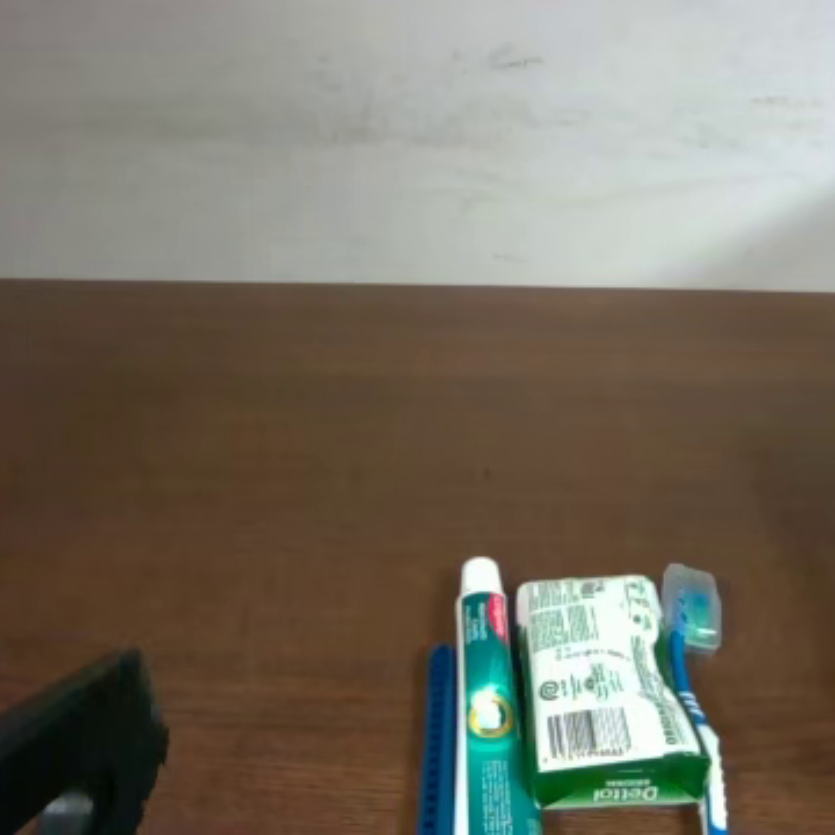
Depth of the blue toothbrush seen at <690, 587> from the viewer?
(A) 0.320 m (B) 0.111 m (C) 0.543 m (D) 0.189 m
A
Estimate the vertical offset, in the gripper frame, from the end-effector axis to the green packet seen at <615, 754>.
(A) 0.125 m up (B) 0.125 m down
B
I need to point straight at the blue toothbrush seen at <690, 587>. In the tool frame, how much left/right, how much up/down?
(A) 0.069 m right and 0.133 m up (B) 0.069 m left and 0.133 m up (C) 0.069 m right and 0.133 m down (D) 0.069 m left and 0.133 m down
C
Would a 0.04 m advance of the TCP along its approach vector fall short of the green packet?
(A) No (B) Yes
B
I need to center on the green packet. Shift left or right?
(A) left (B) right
B
